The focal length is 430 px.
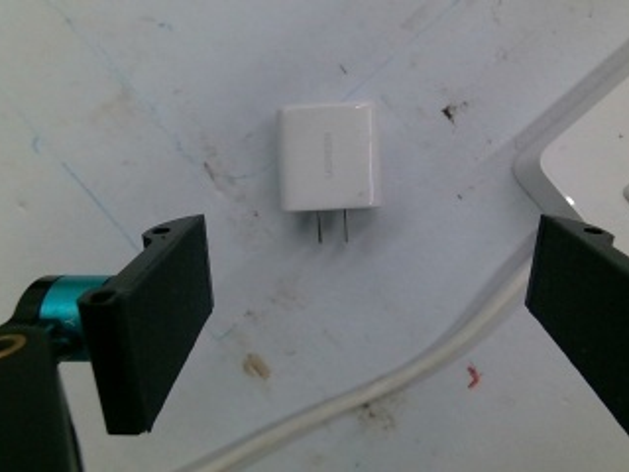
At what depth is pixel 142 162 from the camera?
8.95 inches

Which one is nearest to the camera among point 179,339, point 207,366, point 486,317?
point 179,339

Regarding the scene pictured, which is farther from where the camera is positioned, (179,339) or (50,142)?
(50,142)

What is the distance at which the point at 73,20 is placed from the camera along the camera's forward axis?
22.8 cm

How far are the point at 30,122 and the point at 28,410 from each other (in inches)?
8.95

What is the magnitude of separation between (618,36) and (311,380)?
23.6cm

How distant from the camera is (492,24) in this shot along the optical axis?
0.212 meters

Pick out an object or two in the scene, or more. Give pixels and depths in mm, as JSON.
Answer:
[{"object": "prongs", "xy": [319, 229], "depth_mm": 221}]

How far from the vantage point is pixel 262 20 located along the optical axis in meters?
0.220

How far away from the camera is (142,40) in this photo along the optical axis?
0.225m

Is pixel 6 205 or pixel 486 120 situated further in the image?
pixel 6 205

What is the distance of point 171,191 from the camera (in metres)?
0.227

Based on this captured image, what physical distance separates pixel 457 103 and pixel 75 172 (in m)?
0.202

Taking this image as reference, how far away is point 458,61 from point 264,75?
0.327 feet

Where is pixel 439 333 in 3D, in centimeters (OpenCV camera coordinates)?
(6.5, 5.0, 21.8)

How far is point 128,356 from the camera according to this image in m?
0.072

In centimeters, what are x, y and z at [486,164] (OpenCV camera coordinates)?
(8.8, -3.7, 21.4)

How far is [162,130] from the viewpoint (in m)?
0.226
